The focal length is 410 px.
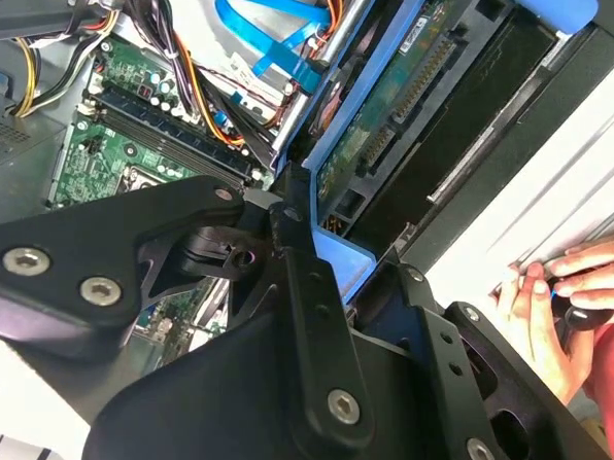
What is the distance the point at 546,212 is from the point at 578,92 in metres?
0.26

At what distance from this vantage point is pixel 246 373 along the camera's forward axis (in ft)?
0.23

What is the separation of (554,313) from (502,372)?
1.209 ft

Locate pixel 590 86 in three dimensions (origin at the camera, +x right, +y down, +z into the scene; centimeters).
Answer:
(12.1, -6.1, 17.2)

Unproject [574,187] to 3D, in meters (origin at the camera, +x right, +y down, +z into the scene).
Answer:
(0.254, -0.040, 0.386)

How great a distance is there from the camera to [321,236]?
12.9 cm

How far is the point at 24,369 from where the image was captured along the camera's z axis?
0.203 feet

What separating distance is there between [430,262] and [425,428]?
15.1 centimetres

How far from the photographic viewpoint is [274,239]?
106mm

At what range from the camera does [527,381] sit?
0.329ft

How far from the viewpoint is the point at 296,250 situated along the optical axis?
0.322 ft

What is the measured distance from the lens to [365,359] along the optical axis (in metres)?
0.09

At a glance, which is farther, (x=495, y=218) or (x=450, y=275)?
(x=450, y=275)

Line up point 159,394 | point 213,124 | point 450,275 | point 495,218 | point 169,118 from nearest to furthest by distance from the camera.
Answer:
point 159,394 → point 213,124 → point 169,118 → point 495,218 → point 450,275

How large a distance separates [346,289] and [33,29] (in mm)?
227

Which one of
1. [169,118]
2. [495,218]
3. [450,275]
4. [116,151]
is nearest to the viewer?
[169,118]

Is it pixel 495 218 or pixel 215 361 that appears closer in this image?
pixel 215 361

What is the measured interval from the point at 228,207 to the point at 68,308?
2.07 inches

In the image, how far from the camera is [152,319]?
1.408 ft

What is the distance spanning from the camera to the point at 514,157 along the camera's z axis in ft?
0.62

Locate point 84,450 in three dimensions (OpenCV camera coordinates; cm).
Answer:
(-2.9, 2.9, 5.3)

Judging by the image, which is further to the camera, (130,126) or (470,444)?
(130,126)

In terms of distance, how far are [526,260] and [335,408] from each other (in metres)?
0.43
